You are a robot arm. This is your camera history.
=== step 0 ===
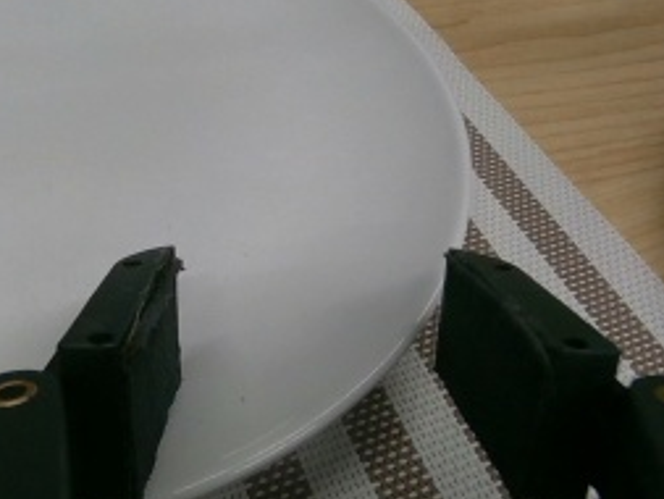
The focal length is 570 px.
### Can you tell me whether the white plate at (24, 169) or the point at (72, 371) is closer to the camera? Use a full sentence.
Between the white plate at (24, 169) and the point at (72, 371), the lens is nearest to the point at (72, 371).

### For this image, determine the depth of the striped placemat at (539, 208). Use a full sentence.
From the viewpoint of this photo, the striped placemat at (539, 208) is 16.3 cm away.

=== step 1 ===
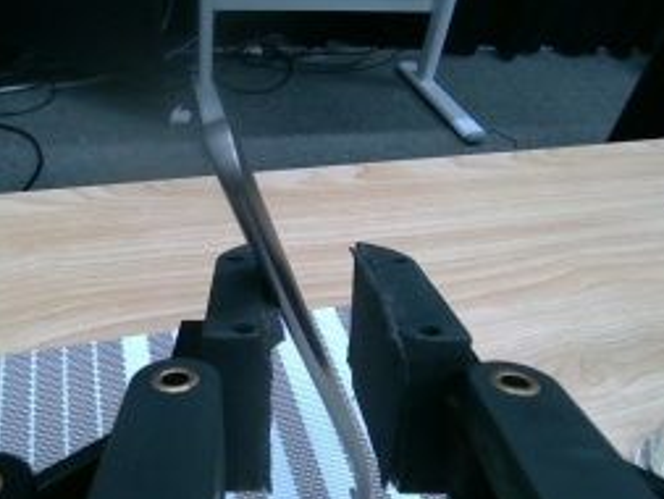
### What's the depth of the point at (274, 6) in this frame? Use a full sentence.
The distance from the camera to the point at (274, 6) is 164.4 cm.

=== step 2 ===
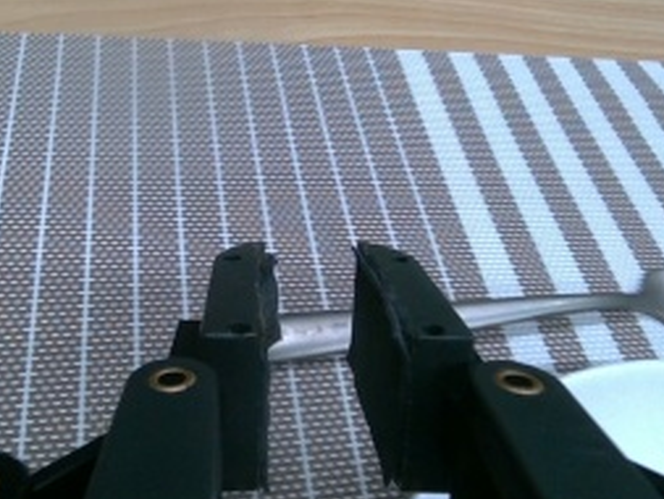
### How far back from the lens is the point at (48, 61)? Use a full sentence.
The camera sees the point at (48, 61) at a depth of 18.5 cm.

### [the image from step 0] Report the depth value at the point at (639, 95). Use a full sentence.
The camera is separated from the point at (639, 95) by 20.7 cm.

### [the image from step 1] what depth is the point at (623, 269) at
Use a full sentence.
The camera sees the point at (623, 269) at a depth of 34.3 cm.

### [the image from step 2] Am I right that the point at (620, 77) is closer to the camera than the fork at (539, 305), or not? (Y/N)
N

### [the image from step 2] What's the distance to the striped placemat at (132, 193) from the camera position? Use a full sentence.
Looking through the camera, the striped placemat at (132, 193) is about 16.3 cm away.

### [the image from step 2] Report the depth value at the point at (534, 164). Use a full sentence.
The point at (534, 164) sits 21.4 cm from the camera.

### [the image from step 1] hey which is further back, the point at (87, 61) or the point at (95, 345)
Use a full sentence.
Between the point at (87, 61) and the point at (95, 345), the one lying at greater depth is the point at (87, 61).

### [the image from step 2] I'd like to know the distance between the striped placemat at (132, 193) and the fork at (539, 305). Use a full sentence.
Measured point to point, the striped placemat at (132, 193) and the fork at (539, 305) are 12.4 cm apart.

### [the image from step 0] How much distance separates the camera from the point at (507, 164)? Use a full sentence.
The depth of the point at (507, 164) is 17.2 cm.

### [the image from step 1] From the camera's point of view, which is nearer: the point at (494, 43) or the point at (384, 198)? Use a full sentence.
In the comparison between the point at (494, 43) and the point at (384, 198), the closer to the camera is the point at (384, 198).

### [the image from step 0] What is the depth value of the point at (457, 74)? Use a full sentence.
The camera depth at the point at (457, 74) is 19.5 cm.

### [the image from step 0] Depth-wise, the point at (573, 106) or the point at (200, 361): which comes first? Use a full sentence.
For the point at (573, 106) versus the point at (200, 361), closer to the camera is the point at (200, 361).

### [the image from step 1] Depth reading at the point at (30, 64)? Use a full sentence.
The distance between the lens and the point at (30, 64) is 165.3 cm.

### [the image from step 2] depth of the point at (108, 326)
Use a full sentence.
Seen from the camera, the point at (108, 326) lies at a depth of 13.8 cm.

